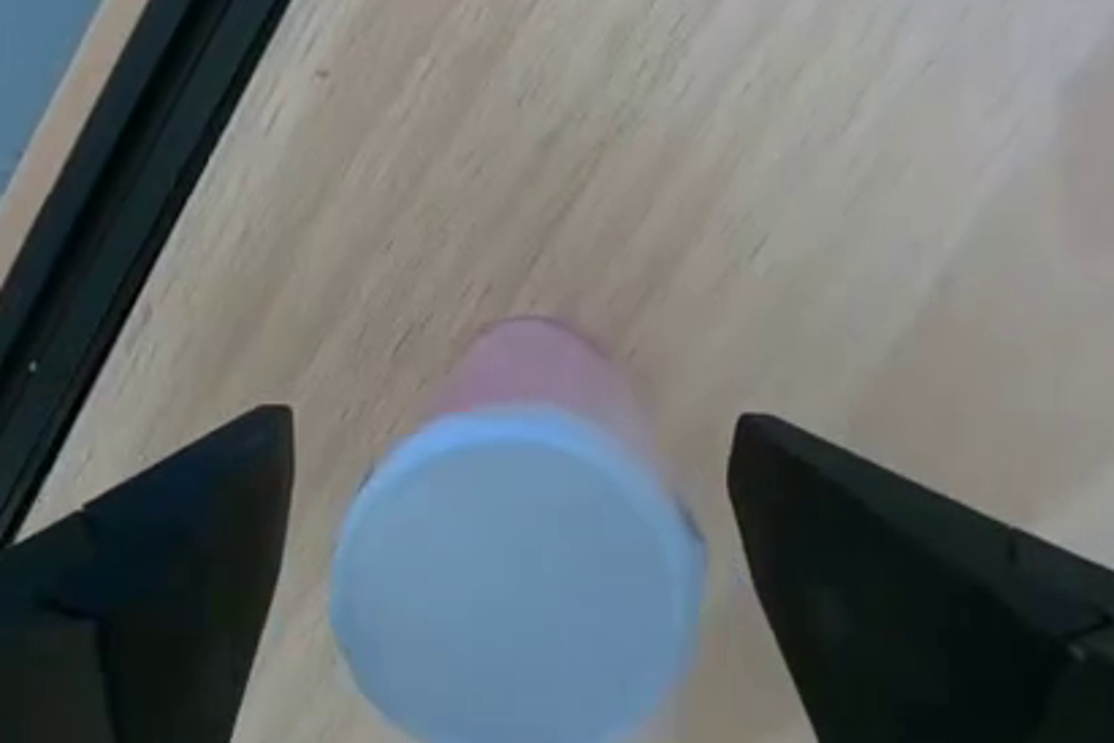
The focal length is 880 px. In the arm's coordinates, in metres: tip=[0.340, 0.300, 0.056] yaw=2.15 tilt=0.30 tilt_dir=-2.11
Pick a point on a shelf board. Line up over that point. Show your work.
Shelf board: at (784, 128)
Going straight down, the gripper lands at: (517, 454)
Error right in the image: about 0.035 m
Error up in the image: about 0.041 m
Image right, in the arm's axes = (cos(yaw), sin(yaw)) = (cos(2.15), sin(2.15)) = (-0.547, 0.837)
Image up, in the arm's axes = (-sin(yaw), cos(yaw)) = (-0.837, -0.547)
Move = error right * image right + error up * image up = 0.035 * (-0.547, 0.837) + 0.041 * (-0.837, -0.547) = (-0.053, 0.007) m
Target = tip + move = (0.340, 0.300) + (-0.053, 0.007) = (0.287, 0.307) m
Distance to move = sqrt((-0.053)^2 + 0.007^2) = 0.053 m
Lined up already (within 0.02 m)? 0.053 >= 0.02, so no
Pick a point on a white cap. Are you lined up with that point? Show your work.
White cap: at (516, 578)
Going straight down, the gripper lands at: (517, 454)
Error right in the image: about 0.002 m
Error up in the image: about 0.002 m
Image right, in the arm's axes = (cos(yaw), sin(yaw)) = (cos(2.15), sin(2.15)) = (-0.547, 0.837)
Image up, in the arm's axes = (-sin(yaw), cos(yaw)) = (-0.837, -0.547)
Move = error right * image right + error up * image up = 0.002 * (-0.547, 0.837) + 0.002 * (-0.837, -0.547) = (-0.003, 0.001) m
Target = tip + move = (0.340, 0.300) + (-0.003, 0.001) = (0.337, 0.301) m
Distance to move = sqrt((-0.003)^2 + 0.001^2) = 0.003 m
Lined up (within 0.02 m)? 0.003 < 0.02, so yes
